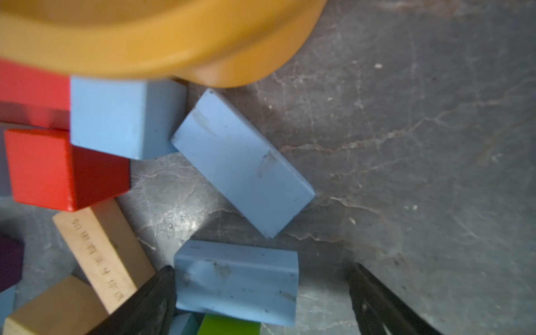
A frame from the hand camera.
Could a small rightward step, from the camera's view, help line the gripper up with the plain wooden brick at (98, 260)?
no

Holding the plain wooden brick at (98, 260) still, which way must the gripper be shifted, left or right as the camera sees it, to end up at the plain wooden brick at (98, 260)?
left

